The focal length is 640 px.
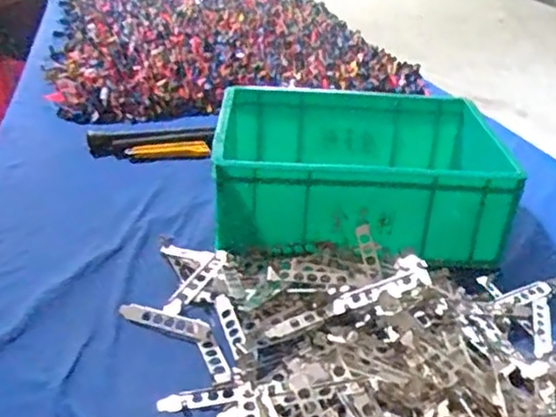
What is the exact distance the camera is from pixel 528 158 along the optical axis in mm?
1281

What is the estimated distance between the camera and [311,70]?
1598 millimetres

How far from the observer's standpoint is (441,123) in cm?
108.7

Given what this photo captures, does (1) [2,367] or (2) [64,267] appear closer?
(1) [2,367]

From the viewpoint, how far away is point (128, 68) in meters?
1.497

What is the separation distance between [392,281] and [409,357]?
0.324 ft

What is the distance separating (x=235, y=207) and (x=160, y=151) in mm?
396

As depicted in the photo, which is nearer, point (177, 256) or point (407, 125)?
point (177, 256)

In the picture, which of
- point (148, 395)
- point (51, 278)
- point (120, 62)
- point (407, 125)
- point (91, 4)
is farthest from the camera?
point (91, 4)

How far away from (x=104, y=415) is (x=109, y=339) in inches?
4.39

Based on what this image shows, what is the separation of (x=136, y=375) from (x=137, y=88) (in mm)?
838

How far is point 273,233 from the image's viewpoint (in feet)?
2.819

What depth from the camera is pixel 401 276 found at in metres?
0.724

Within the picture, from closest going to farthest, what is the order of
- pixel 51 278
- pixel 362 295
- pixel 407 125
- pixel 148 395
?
1. pixel 148 395
2. pixel 362 295
3. pixel 51 278
4. pixel 407 125

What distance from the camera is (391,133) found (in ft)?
3.645

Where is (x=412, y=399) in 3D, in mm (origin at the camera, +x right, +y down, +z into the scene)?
(129, 183, 605)

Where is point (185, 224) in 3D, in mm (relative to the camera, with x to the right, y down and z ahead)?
(-137, 24, 955)

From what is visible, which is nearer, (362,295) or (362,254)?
(362,295)

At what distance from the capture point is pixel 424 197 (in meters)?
0.828

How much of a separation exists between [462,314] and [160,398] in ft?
1.127

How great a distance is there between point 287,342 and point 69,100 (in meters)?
0.861

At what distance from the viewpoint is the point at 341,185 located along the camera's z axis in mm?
824

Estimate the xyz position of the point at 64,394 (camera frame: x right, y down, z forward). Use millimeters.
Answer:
(-210, 184, 639)
